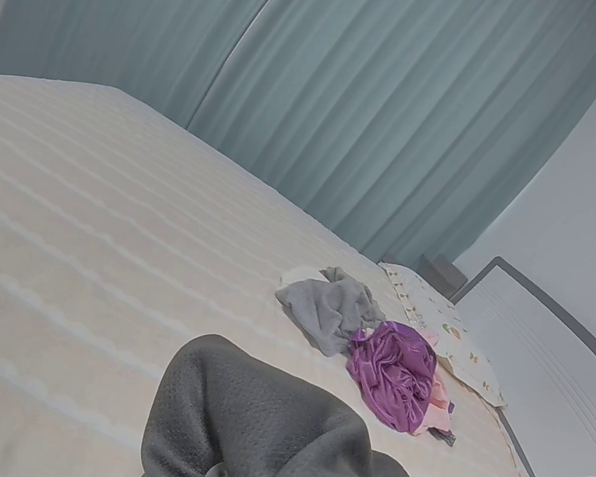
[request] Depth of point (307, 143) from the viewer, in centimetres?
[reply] 164.6 cm
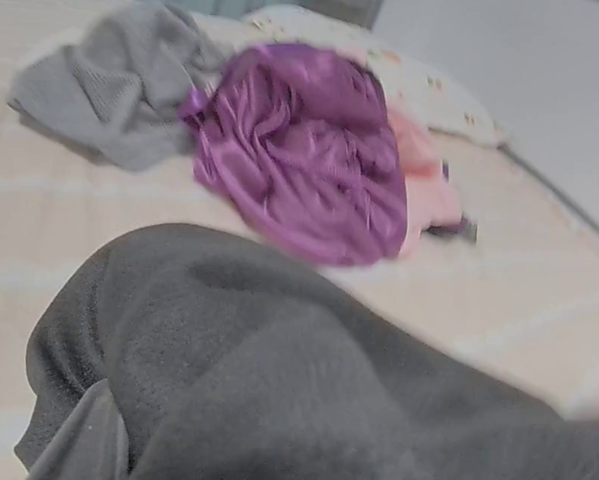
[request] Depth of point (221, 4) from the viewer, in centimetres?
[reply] 136.0 cm
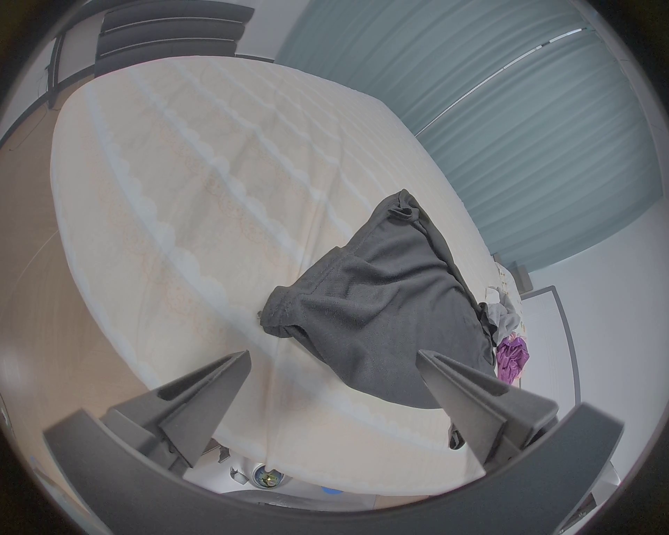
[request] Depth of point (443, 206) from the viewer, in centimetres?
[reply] 56.4 cm
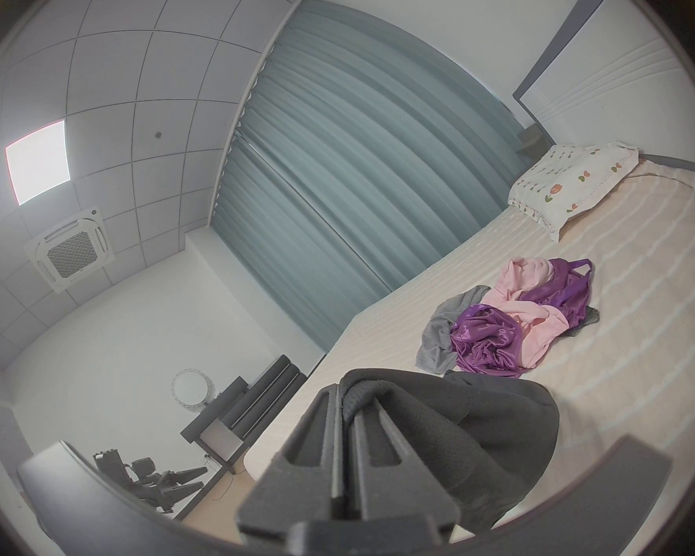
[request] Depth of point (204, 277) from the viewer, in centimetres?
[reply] 278.7 cm
